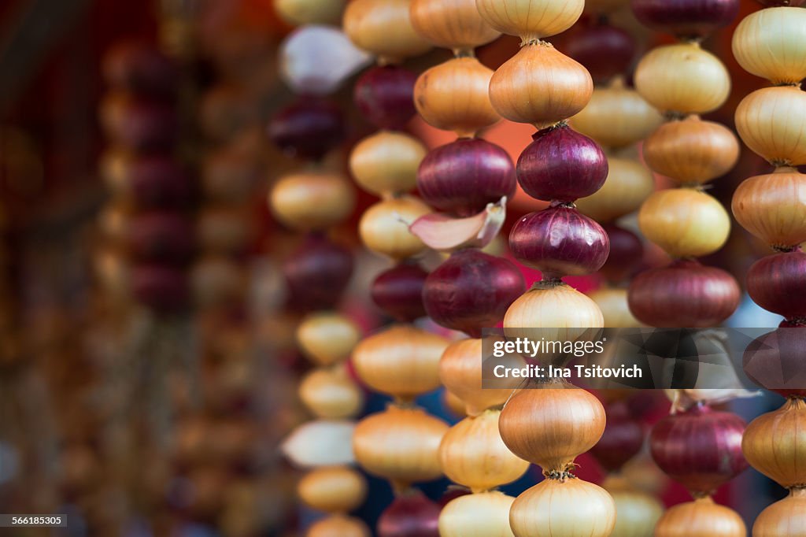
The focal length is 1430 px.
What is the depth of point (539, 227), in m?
0.537
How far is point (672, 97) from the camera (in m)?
0.624
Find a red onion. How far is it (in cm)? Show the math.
Location: (683, 296)
Opposite edges: (627, 298), (740, 294)
Span in the image = sqrt((740 - 627)^2 + (298 - 294)^2) = 113 px
Physical span: about 4.8 cm
Distance = focal length * physical span / span in the image = 1430 * 4.8 / 113 = 60.7 cm
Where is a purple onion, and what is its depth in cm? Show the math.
Location: (471, 291)
Opposite edges: (426, 305), (523, 275)
Span in the image = sqrt((523 - 426)^2 + (305 - 275)^2) = 102 px
Physical span: about 4.2 cm
Distance = focal length * physical span / span in the image = 1430 * 4.2 / 102 = 58.9 cm
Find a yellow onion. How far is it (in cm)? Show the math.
Location: (551, 425)
Opposite edges: (499, 430), (604, 420)
Span in the image = sqrt((604 - 499)^2 + (430 - 420)^2) = 105 px
Physical span: about 4.0 cm
Distance = focal length * physical span / span in the image = 1430 * 4.0 / 105 = 54.5 cm
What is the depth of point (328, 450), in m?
0.750
